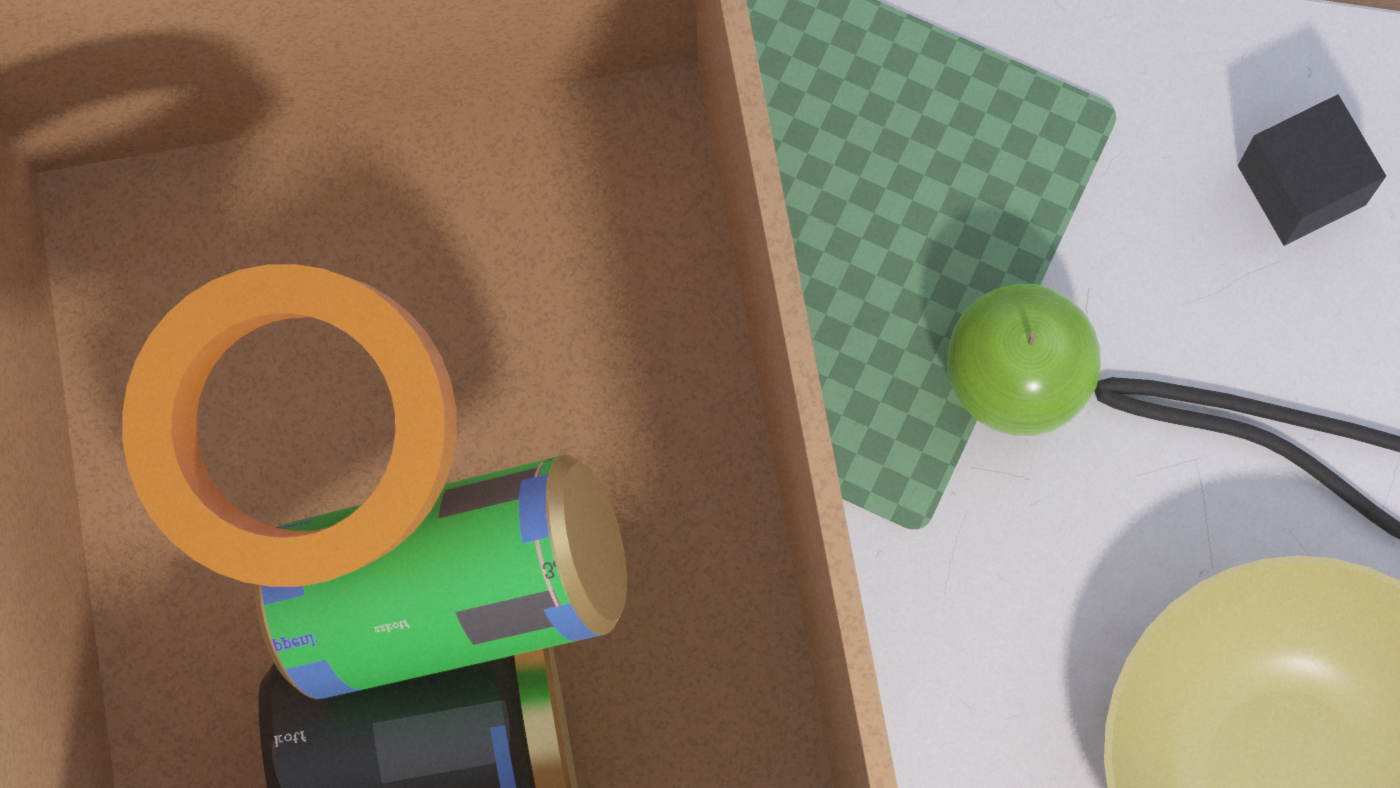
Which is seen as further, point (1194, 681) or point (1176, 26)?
point (1176, 26)

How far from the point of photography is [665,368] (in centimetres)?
119.7

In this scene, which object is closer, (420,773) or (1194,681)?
(420,773)

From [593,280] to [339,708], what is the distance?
226mm

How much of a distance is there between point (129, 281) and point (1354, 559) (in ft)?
1.70

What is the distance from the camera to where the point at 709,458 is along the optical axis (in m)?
1.19

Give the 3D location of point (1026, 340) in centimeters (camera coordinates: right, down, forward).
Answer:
(12.9, -2.1, 114.3)

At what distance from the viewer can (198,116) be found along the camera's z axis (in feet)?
3.90

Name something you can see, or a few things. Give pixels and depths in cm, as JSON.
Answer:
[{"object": "can", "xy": [458, 584], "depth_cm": 102.0}]

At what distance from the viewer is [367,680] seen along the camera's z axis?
3.450 feet

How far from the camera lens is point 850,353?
3.941ft

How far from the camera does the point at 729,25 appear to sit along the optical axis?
3.288ft

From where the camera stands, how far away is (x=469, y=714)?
3.528 feet

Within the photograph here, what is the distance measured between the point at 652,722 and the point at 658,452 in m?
0.11

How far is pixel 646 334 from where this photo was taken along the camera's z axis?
47.28 inches

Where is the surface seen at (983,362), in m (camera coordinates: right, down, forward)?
(0.112, -0.012, 1.146)

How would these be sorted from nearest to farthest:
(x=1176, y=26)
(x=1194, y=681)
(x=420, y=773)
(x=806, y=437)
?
(x=806, y=437) → (x=420, y=773) → (x=1194, y=681) → (x=1176, y=26)

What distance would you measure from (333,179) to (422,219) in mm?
42
